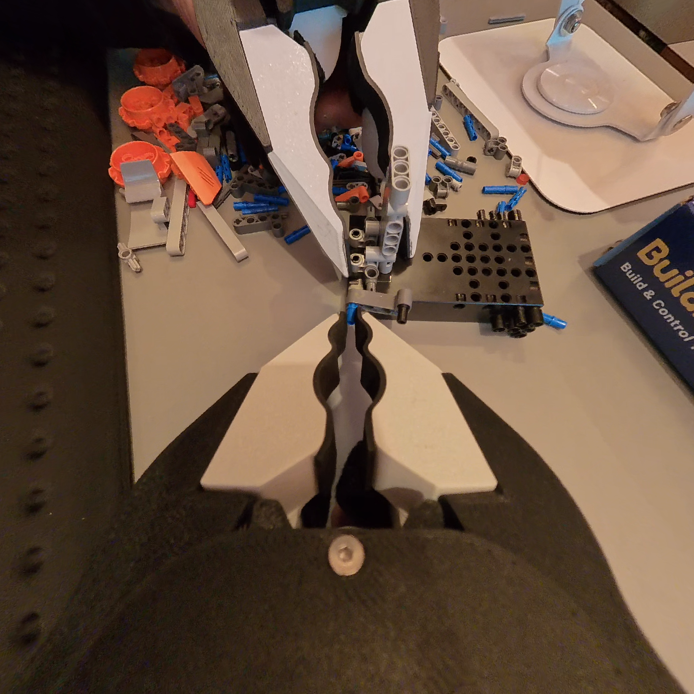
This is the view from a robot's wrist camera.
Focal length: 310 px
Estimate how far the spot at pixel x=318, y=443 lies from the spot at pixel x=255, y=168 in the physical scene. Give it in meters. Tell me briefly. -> It's about 0.215m.
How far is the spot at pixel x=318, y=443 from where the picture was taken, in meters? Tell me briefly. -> 0.072m, roughly.
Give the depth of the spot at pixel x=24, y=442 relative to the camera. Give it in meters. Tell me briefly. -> The camera is 0.136m from the spot at pixel x=24, y=442.
